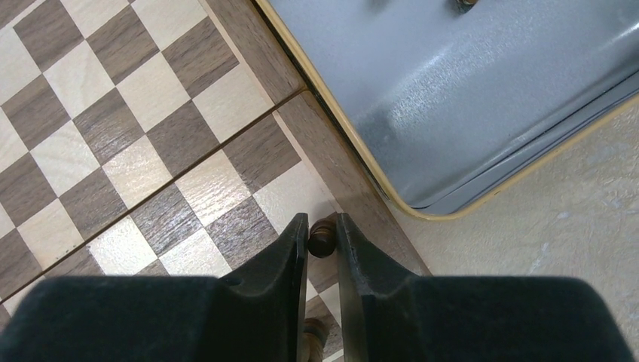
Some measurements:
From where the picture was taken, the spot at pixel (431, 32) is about 6.8 inches away.
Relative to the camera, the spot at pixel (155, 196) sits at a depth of 6.6 inches.
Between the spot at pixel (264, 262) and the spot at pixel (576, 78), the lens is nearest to the spot at pixel (264, 262).
